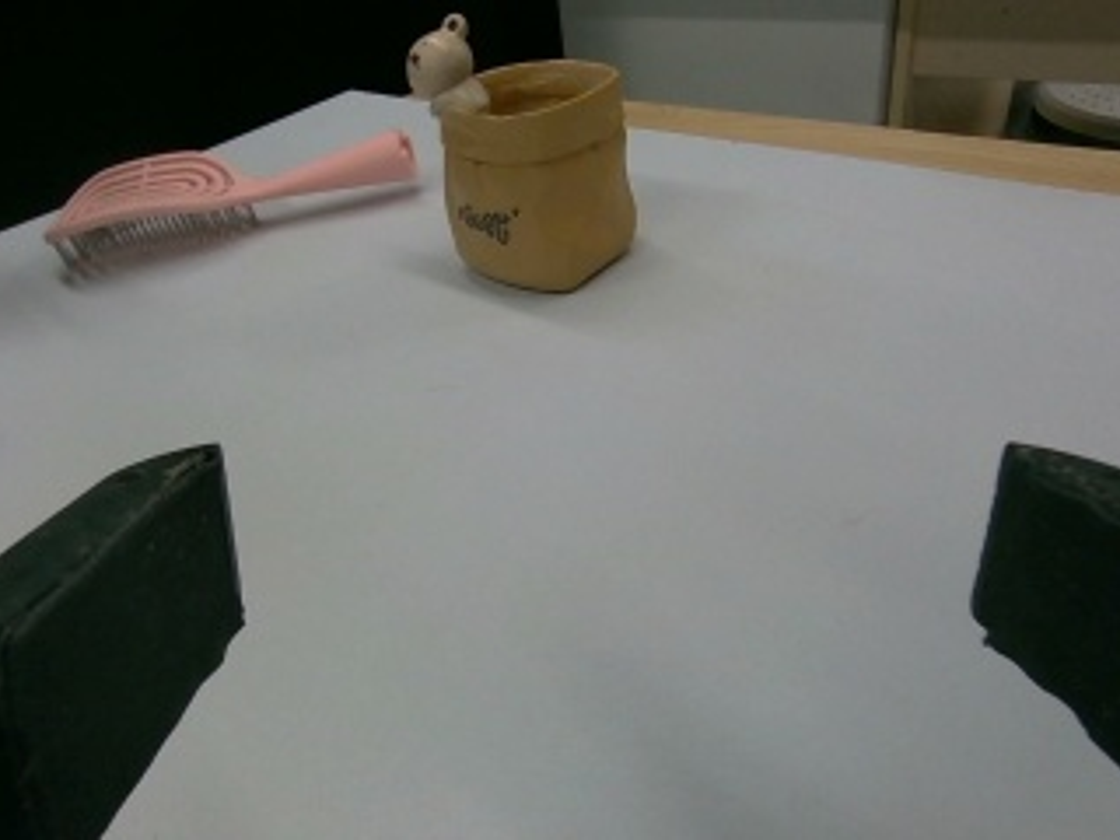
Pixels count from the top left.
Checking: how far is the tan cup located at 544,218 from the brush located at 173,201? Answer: 24.7 centimetres.
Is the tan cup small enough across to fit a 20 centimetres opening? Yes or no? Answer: Yes.
